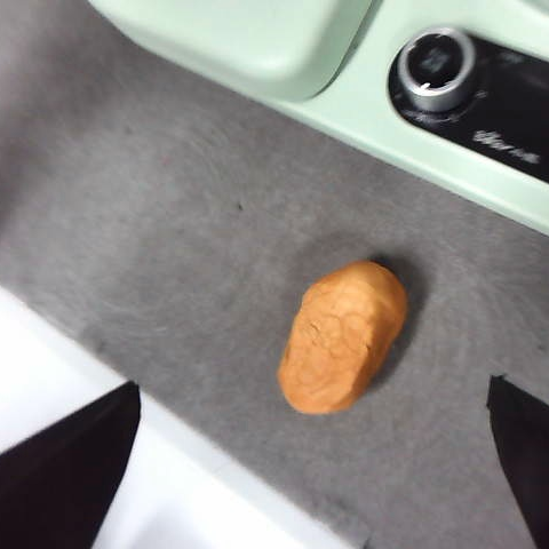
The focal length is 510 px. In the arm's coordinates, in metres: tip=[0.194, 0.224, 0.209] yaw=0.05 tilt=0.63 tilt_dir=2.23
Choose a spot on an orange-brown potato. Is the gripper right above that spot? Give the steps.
Orange-brown potato: pixel (344, 335)
Going straight down, the gripper lands at: (435, 366)
Gap right in the image ≈ -0.038 m
Gap up in the image ≈ 0.017 m
Image right, in the arm's axes = (cos(yaw), sin(yaw)) = (cos(0.05), sin(0.05)) = (0.999, 0.050)
Image up, in the arm's axes = (-sin(yaw), cos(yaw)) = (-0.050, 0.999)
Move = gap right × image right + gap up × image up = -0.038 × (0.999, 0.050) + 0.017 × (-0.050, 0.999) = (-0.039, 0.015) m
New position = tip + move = (0.194, 0.224) + (-0.039, 0.015) = (0.155, 0.239) m
Distance to move = √((-0.039)² + 0.015²) = 0.042 m
Lined up (within 0.02 m)? 0.042 ≥ 0.02, so no
